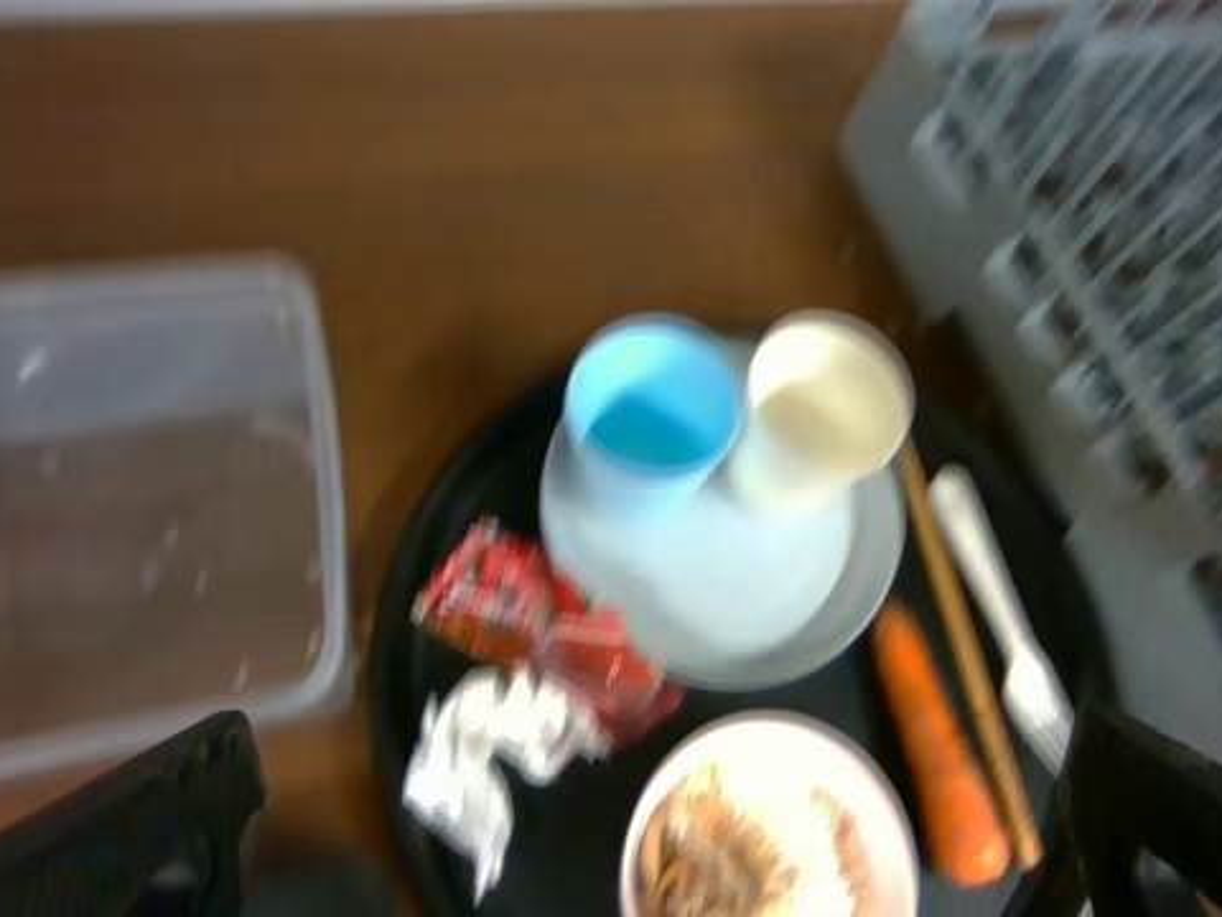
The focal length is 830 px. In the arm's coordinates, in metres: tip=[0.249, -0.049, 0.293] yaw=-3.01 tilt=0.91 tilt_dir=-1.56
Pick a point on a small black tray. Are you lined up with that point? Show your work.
Small black tray: at (574, 813)
Going straight down, the gripper lands at: (559, 827)
Error right in the picture ~ 0.007 m
Error up in the picture ~ 0.005 m
Picture right, in the arm's axes = (cos(yaw), sin(yaw)) = (cos(-3.01), sin(-3.01)) = (-0.991, -0.131)
Picture up, in the arm's axes = (-sin(yaw), cos(yaw)) = (0.131, -0.991)
Move = error right * picture right + error up * picture up = 0.007 * (-0.991, -0.131) + 0.005 * (0.131, -0.991) = (-0.006, -0.006) m
Goal = tip + move = (0.249, -0.049) + (-0.006, -0.006) = (0.243, -0.055) m
Distance to move = sqrt((-0.006)**2 + (-0.006)**2) = 0.008 m
Lined up (within 0.02 m)? 0.008 < 0.02, so yes
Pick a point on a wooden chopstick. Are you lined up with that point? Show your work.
Wooden chopstick: at (935, 556)
Going straight down, the gripper lands at: (559, 827)
Error right in the picture ~ 0.191 m
Error up in the picture ~ 0.135 m
Picture right, in the arm's axes = (cos(yaw), sin(yaw)) = (cos(-3.01), sin(-3.01)) = (-0.991, -0.131)
Picture up, in the arm's axes = (-sin(yaw), cos(yaw)) = (0.131, -0.991)
Move = error right * picture right + error up * picture up = 0.191 * (-0.991, -0.131) + 0.135 * (0.131, -0.991) = (-0.172, -0.159) m
Goal = tip + move = (0.249, -0.049) + (-0.172, -0.159) = (0.077, -0.208) m
Distance to move = sqrt((-0.172)**2 + (-0.159)**2) = 0.234 m
Lined up (within 0.02 m)? 0.234 >= 0.02, so no
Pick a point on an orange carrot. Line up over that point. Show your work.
Orange carrot: at (968, 844)
Going straight down, the gripper lands at: (559, 827)
Error right in the picture ~ 0.177 m
Error up in the picture ~ -0.006 m
Picture right, in the arm's axes = (cos(yaw), sin(yaw)) = (cos(-3.01), sin(-3.01)) = (-0.991, -0.131)
Picture up, in the arm's axes = (-sin(yaw), cos(yaw)) = (0.131, -0.991)
Move = error right * picture right + error up * picture up = 0.177 * (-0.991, -0.131) + (-0.006) * (0.131, -0.991) = (-0.176, -0.017) m
Goal = tip + move = (0.249, -0.049) + (-0.176, -0.017) = (0.073, -0.066) m
Distance to move = sqrt((-0.176)**2 + (-0.017)**2) = 0.177 m
Lined up before the move (within 0.02 m)? 0.177 >= 0.02, so no
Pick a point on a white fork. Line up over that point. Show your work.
White fork: at (1032, 691)
Going straight down, the gripper lands at: (559, 827)
Error right in the picture ~ 0.234 m
Error up in the picture ~ 0.065 m
Picture right, in the arm's axes = (cos(yaw), sin(yaw)) = (cos(-3.01), sin(-3.01)) = (-0.991, -0.131)
Picture up, in the arm's axes = (-sin(yaw), cos(yaw)) = (0.131, -0.991)
Move = error right * picture right + error up * picture up = 0.234 * (-0.991, -0.131) + 0.065 * (0.131, -0.991) = (-0.223, -0.095) m
Goal = tip + move = (0.249, -0.049) + (-0.223, -0.095) = (0.026, -0.144) m
Distance to move = sqrt((-0.223)**2 + (-0.095)**2) = 0.242 m
Lined up before the move (within 0.02 m)? 0.242 >= 0.02, so no
